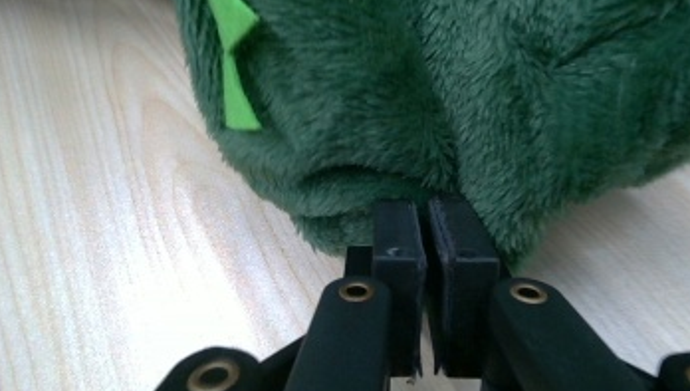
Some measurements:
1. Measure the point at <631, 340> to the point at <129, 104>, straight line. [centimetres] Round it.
19
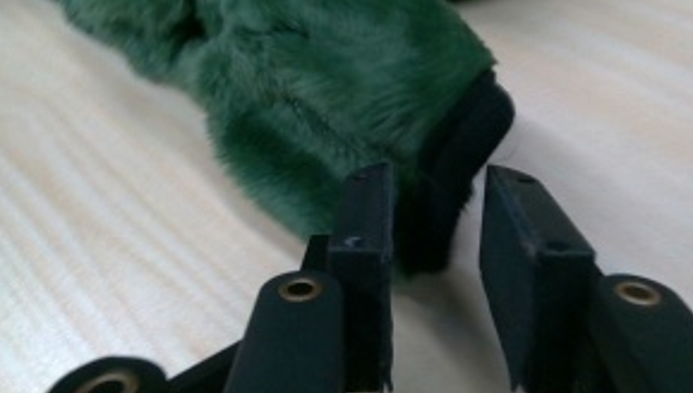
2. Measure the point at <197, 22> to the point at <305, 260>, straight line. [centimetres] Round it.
9
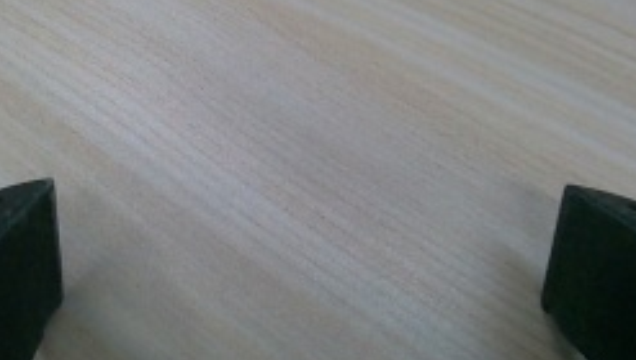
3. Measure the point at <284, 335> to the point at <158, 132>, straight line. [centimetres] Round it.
5
